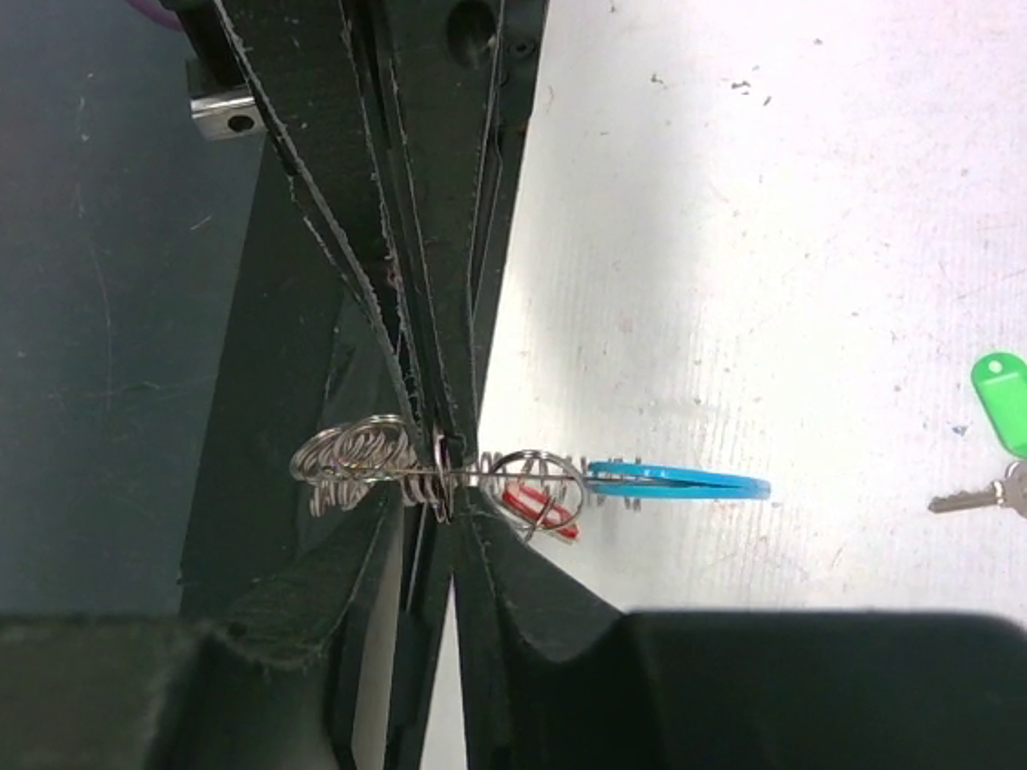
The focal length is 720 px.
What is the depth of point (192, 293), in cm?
43.1
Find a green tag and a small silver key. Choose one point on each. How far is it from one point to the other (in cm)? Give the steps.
Green tag: pixel (1000, 374), depth ≈ 32.0 cm
Small silver key: pixel (1009, 492), depth ≈ 31.3 cm
Difference in the image plane ≈ 5.3 cm
Depth difference = 32.0 - 31.3 = 0.7 cm
Total distance = sqrt(difference in the image plane^2 + depth difference^2) = sqrt(5.3^2 + 0.7^2) = 5.3 cm
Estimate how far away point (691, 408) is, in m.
0.353
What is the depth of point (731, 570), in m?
0.337
